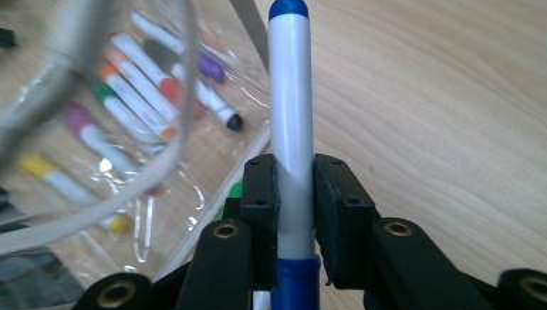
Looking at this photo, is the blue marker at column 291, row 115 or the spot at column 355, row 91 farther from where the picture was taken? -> The spot at column 355, row 91
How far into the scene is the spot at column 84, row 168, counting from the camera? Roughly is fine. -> 279 millimeters
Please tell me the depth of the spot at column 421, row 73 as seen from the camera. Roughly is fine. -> 266 millimeters
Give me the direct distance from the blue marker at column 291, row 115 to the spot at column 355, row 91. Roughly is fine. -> 174 millimeters
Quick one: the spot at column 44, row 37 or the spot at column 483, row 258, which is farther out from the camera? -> The spot at column 44, row 37
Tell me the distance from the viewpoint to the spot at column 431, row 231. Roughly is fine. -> 227 millimeters
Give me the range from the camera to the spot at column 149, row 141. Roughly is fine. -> 266 millimeters
